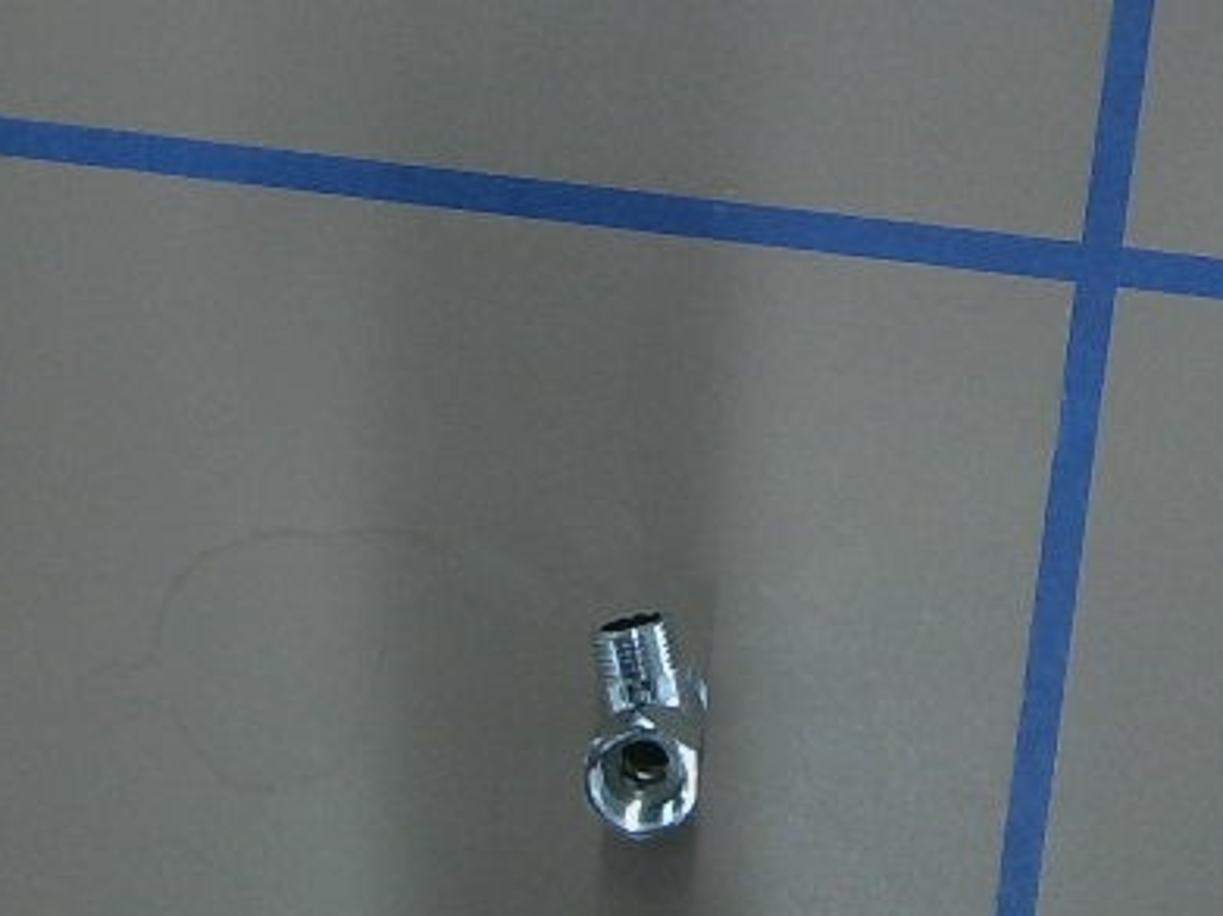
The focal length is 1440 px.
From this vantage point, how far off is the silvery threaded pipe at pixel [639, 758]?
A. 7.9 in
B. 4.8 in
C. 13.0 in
C.
